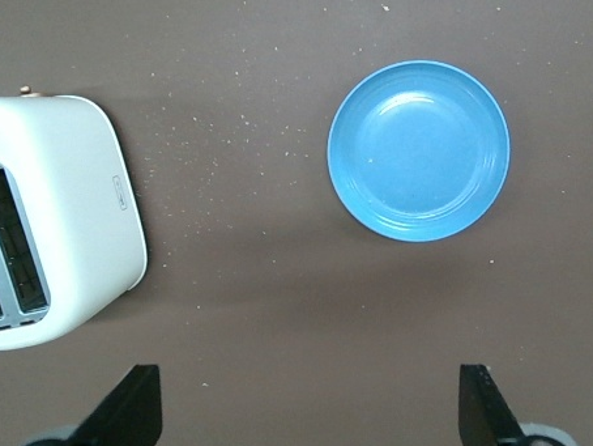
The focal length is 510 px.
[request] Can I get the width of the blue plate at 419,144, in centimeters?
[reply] Best guess: 19.6 centimeters.
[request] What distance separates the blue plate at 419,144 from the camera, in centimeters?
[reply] 56.4 centimeters or so.
